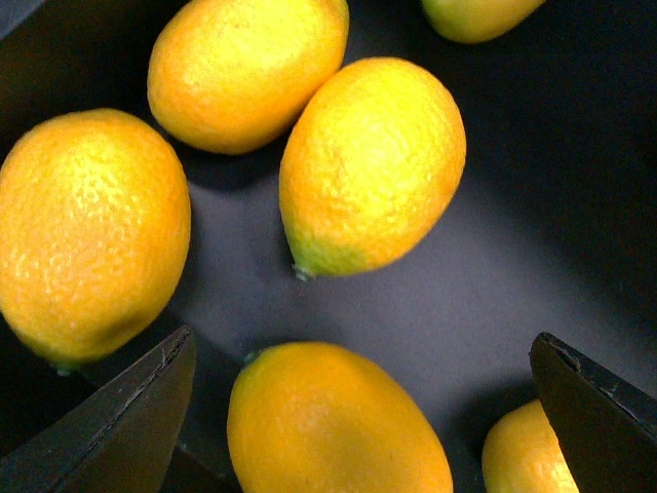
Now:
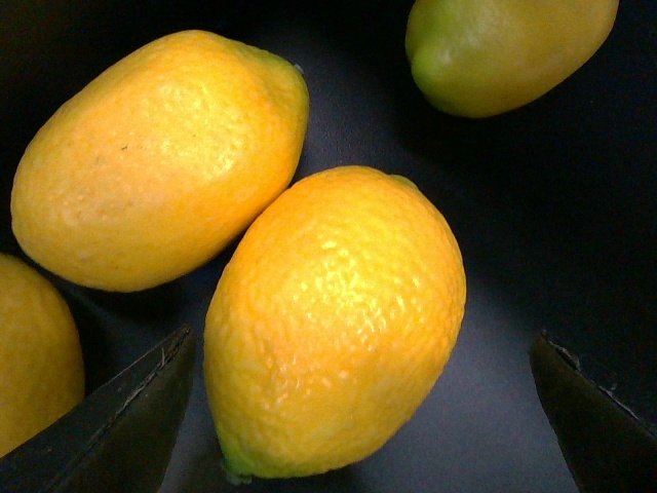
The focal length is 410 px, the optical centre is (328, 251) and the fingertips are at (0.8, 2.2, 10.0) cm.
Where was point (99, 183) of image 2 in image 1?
[219, 49]
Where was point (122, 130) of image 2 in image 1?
[234, 14]
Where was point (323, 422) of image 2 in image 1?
[373, 206]
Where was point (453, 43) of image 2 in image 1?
out of view
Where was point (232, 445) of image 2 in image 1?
[305, 238]
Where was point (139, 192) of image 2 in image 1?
[244, 56]
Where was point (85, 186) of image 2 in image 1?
[209, 51]
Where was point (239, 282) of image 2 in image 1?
[312, 120]
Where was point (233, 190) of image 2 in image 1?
[305, 63]
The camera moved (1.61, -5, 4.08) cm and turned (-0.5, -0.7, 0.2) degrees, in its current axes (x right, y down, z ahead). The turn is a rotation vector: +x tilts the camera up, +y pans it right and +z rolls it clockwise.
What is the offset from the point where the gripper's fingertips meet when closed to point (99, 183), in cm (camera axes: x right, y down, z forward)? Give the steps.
In image 1: (219, 49)
Lens distortion: small
Without the rotation = (219, 49) rotated by (0.5, 0.7, -0.2) degrees = (223, 46)
Disparity in y = 46 - 183 = -137 px
Pixels from centre = 46 - 251 = -205 px
Depth = (focal length × move down - pixels from centre × move ahead) / disparity = (410 × (-5) - (-205) × 4.08) / (-137) = (-2050 - (-836.4)) / (-137) = -1213.6 / (-137) = 8.9 cm
Right of the camera = (x - centre x) × depth / focal length = (99 - 328) × 8.9 / 410 = -5.0 cm
Down from the camera = (y - centre y) × depth / focal length = (183 - 251) × 8.9 / 410 = -1.5 cm
Offset = (right, down, depth) - fingertips = (-5.0, -1.5, 8.9) - (0.8, 2.2, 10.0) = (-5.8, -3.7, -1.1) cm
Would the fingertips close on that exact spot? no
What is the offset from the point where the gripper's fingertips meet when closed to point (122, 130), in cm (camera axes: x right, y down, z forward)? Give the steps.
In image 1: (234, 14)
Lens distortion: small
Without the rotation = (234, 14) rotated by (0.5, 0.7, -0.2) degrees = (238, 10)
Disparity in y = 10 - 130 = -120 px
Pixels from centre = 10 - 251 = -241 px
Depth = (focal length × move down - pixels from centre × move ahead) / disparity = (410 × (-5) - (-241) × 4.08) / (-120) = (-2050 - (-983.28)) / (-120) = -1066.72 / (-120) = 8.9 cm
Right of the camera = (x - centre x) × depth / focal length = (122 - 328) × 8.9 / 410 = -4.5 cm
Down from the camera = (y - centre y) × depth / focal length = (130 - 251) × 8.9 / 410 = -2.6 cm
Offset = (right, down, depth) - fingertips = (-4.5, -2.6, 8.9) - (0.8, 2.2, 10.0) = (-5.3, -4.8, -1.1) cm
Would the fingertips close on that exact spot? no
